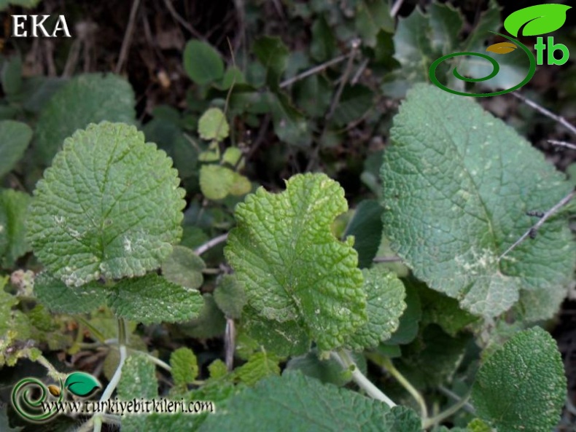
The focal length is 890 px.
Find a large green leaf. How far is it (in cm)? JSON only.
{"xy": [299, 258], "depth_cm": 34.3}
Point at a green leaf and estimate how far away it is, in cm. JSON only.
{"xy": [308, 409], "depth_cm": 32.3}
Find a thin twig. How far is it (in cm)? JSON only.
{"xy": [313, 71], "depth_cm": 49.5}
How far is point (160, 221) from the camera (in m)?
0.352
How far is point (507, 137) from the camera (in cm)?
41.0
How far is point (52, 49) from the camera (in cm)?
55.5
